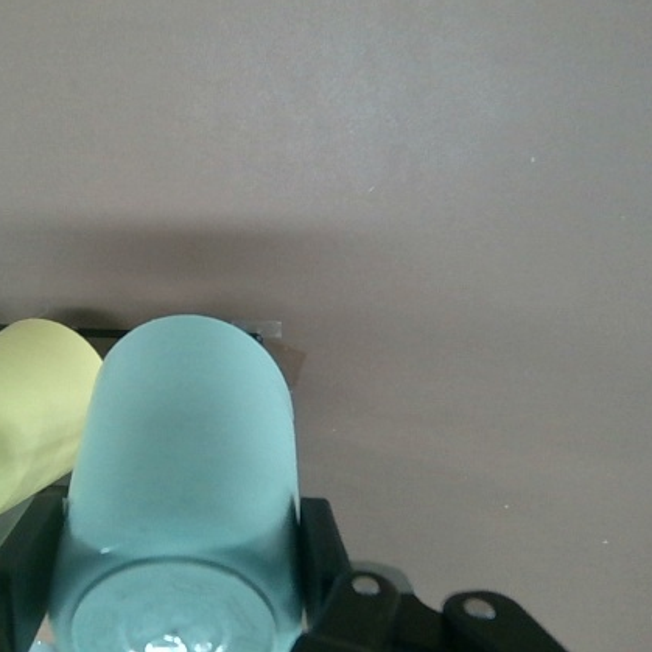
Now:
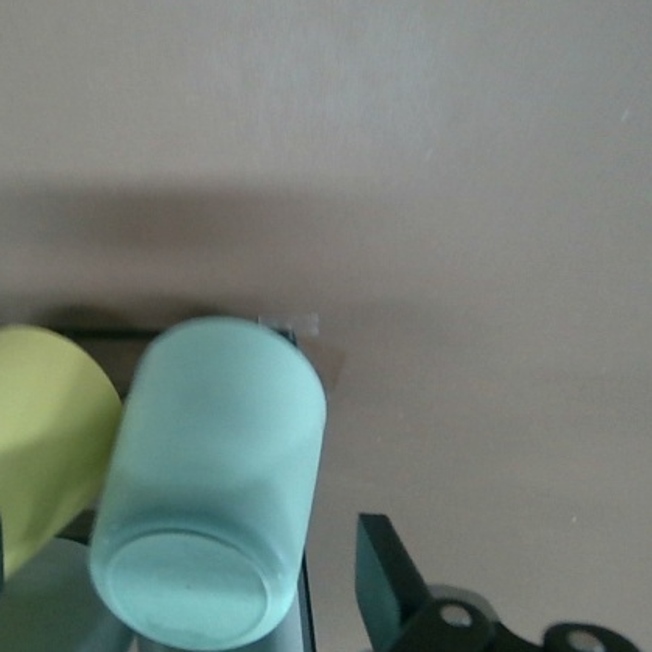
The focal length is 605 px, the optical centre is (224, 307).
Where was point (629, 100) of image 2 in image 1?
[537, 145]
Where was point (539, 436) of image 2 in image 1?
[474, 430]
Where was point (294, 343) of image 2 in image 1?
[260, 341]
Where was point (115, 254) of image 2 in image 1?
[115, 266]
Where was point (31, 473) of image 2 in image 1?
[36, 422]
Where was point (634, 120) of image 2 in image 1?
[541, 162]
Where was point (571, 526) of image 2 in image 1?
[507, 512]
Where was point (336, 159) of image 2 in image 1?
[296, 191]
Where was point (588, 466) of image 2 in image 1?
[519, 457]
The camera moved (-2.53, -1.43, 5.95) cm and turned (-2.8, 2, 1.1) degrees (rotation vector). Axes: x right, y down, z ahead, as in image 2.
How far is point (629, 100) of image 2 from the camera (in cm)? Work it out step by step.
Same point in image 1: (537, 145)
Lens distortion: small
Without the rotation = (537, 145) rotated by (2.8, -2, -1.1) degrees = (512, 110)
Parallax in x = 512 - 629 = -117 px
Pixels from centre = 512 - 224 = 288 px
Depth = (focal length · move right - pixels from centre · move ahead) / parallax = (605 · (-2.53) - 288 · 5.95) / (-117) = (-1530.65 - 1713.6) / (-117) = -3244.25 / (-117) = 27.7 cm
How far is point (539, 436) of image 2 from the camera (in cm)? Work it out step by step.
Same point in image 1: (474, 430)
Lens distortion: small
Without the rotation = (474, 430) rotated by (2.8, -2, -1.1) degrees = (450, 394)
Parallax in x = 450 - 539 = -89 px
Pixels from centre = 450 - 224 = 226 px
Depth = (focal length · move right - pixels from centre · move ahead) / parallax = (605 · (-2.53) - 226 · 5.95) / (-89) = (-1530.65 - 1344.7) / (-89) = -2875.35 / (-89) = 32.3 cm
